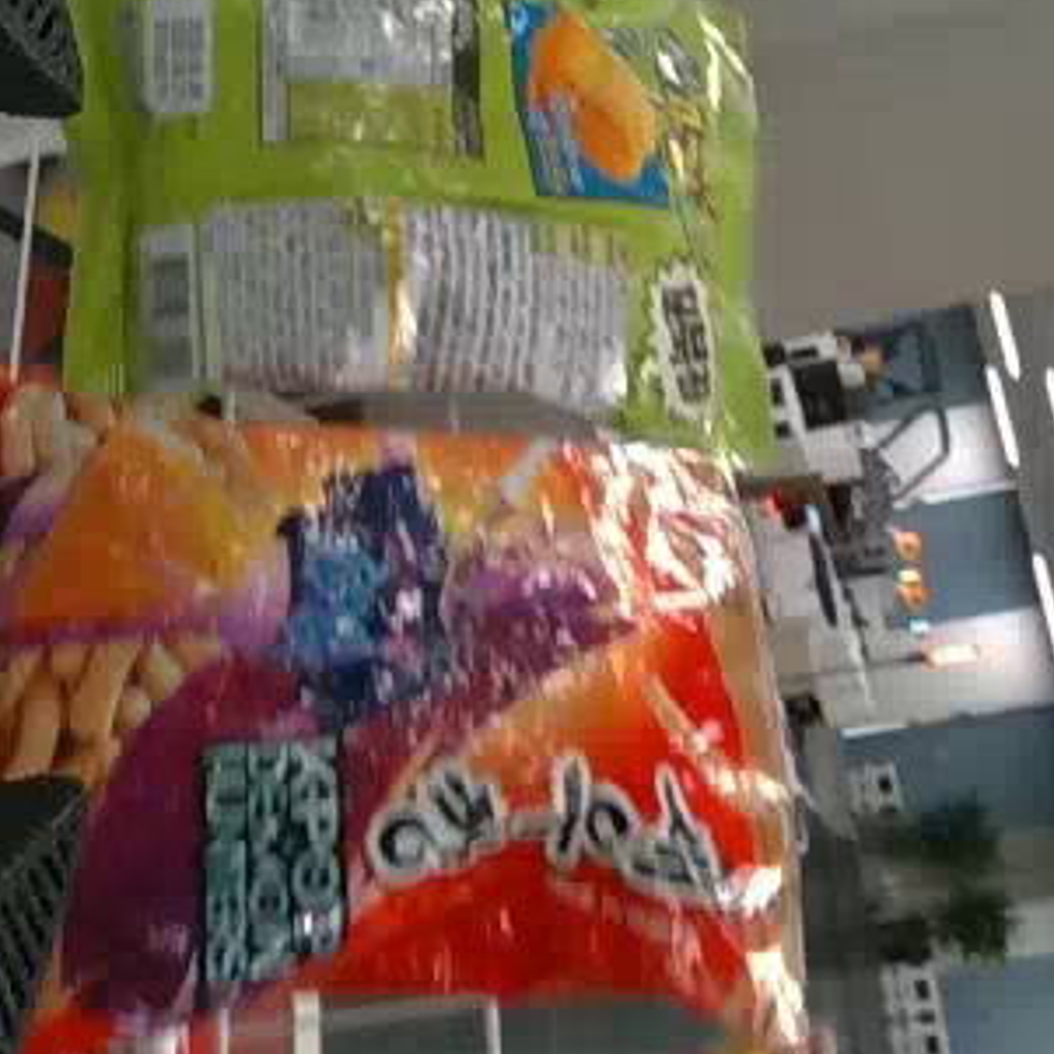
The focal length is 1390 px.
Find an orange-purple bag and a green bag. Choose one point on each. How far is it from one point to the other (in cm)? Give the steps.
Orange-purple bag: pixel (404, 733), depth ≈ 32.4 cm
Green bag: pixel (418, 187), depth ≈ 39.8 cm
Gap across the image ≈ 14.2 cm
Depth gap = 39.8 − 32.4 = 7.4 cm
Distance = √(gap across the image² + depth gap²) = √(14.2² + 7.4²) = 16.0 cm
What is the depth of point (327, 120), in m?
0.40
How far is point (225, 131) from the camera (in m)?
0.40
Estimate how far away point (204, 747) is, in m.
0.32
